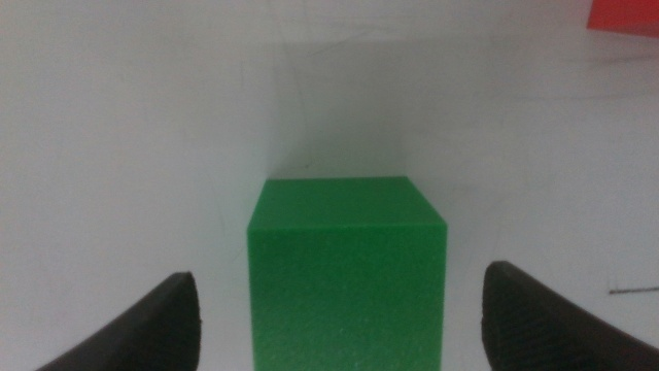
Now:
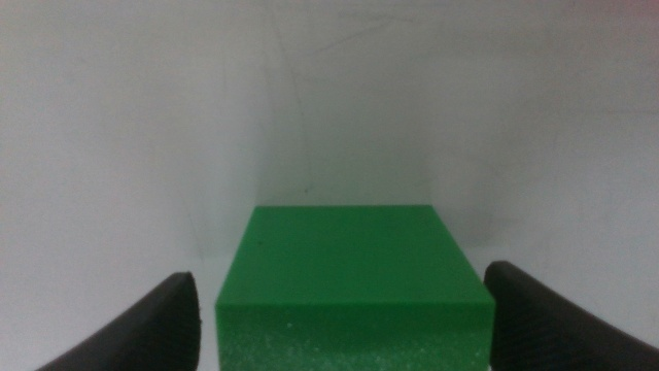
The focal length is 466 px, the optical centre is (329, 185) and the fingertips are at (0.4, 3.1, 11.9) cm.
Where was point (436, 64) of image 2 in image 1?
[407, 63]
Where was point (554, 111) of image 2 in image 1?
[499, 99]
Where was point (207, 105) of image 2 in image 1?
[228, 98]
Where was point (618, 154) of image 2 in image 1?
[552, 132]
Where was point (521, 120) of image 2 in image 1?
[474, 106]
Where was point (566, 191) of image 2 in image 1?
[513, 163]
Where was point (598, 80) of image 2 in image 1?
[532, 74]
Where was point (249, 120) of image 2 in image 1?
[261, 109]
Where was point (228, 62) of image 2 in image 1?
[244, 63]
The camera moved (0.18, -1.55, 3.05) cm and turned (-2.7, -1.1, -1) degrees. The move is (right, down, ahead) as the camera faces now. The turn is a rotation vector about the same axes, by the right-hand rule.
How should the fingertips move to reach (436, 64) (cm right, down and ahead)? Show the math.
In image 1: (407, 63)
Lens distortion: small
Without the rotation = (407, 63) rotated by (2.7, 1.1, 1) degrees = (420, 40)
Disparity in y = 40 - 64 = -24 px
Pixels from centre = 40 - 185 = -145 px
Depth = (focal length × move down - pixels from centre × move ahead) / disparity = (466 × (-1.55) - (-145) × 3.05) / (-24) = (-722.3 - (-442.25)) / (-24) = -280.05 / (-24) = 11.7 cm
Right of the camera = (x - centre x) × depth / focal length = (436 - 329) × 11.7 / 466 = 2.7 cm
Down from the camera = (y - centre y) × depth / focal length = (64 - 185) × 11.7 / 466 = -3.0 cm
From the fingertips = (right, down, depth) - fingertips = (2.7, -3.0, 11.7) - (0.4, 3.1, 11.9) = (2.3, -6.1, -0.2) cm
If I closed now, would that point be between the fingertips? no
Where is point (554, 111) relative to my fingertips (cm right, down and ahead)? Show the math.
In image 1: (499, 99)
Lens distortion: small
Without the rotation = (499, 99) rotated by (2.7, 1.1, 1) degrees = (513, 78)
Disparity in x = 513 - 554 = -41 px
Pixels from centre = 513 - 329 = 184 px
Depth = (focal length × move right - pixels from centre × move ahead) / disparity = (466 × 0.18 - 184 × 3.05) / (-41) = (83.88 - 561.2) / (-41) = -477.32 / (-41) = 11.6 cm
Right of the camera = (x - centre x) × depth / focal length = (554 - 329) × 11.6 / 466 = 5.6 cm
Down from the camera = (y - centre y) × depth / focal length = (111 - 185) × 11.6 / 466 = -1.8 cm
From the fingertips = (right, down, depth) - fingertips = (5.6, -1.8, 11.6) - (0.4, 3.1, 11.9) = (5.2, -4.9, -0.3) cm
If I closed now, would that point be between the fingertips? no
